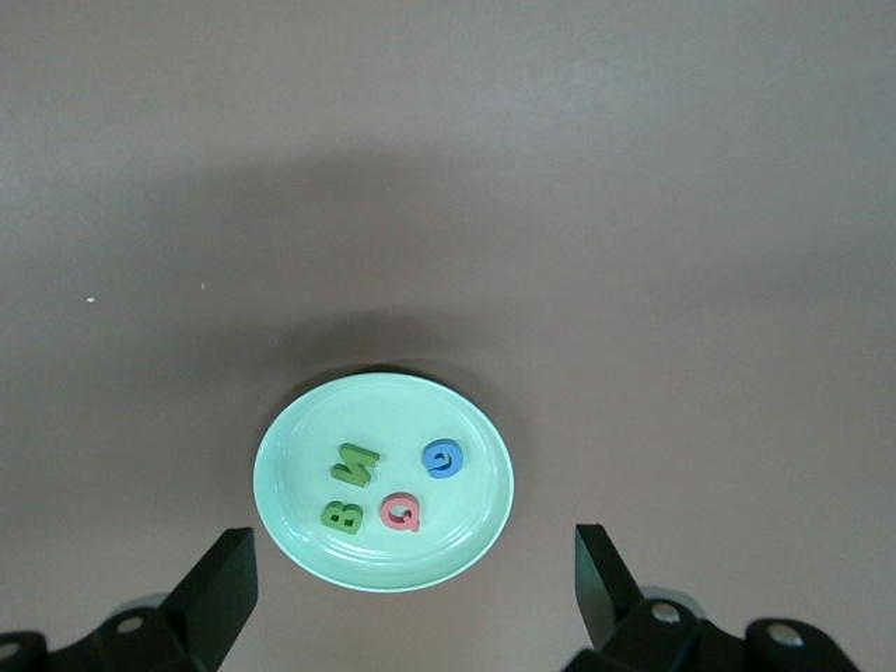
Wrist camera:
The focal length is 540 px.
The plate is roughly twenty centimetres across.
The plate sits forty-three centimetres from the camera.
